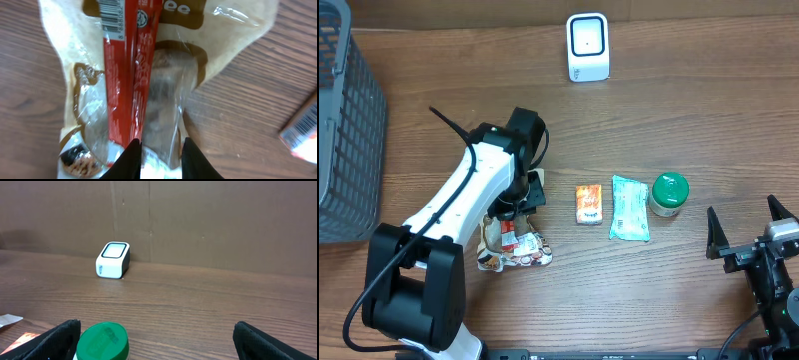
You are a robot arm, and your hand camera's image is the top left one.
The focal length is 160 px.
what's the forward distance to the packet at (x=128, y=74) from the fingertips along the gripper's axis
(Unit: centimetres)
It's 2.1 centimetres.

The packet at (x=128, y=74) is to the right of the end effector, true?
Nope

